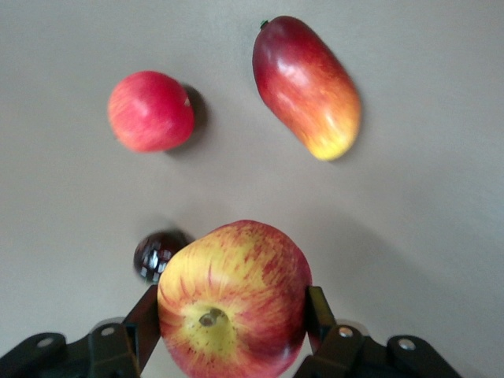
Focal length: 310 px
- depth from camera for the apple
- ~119 mm
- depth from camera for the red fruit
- ~264 mm
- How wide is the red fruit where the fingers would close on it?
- ~76 mm
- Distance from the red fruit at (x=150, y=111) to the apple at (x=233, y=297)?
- ~201 mm
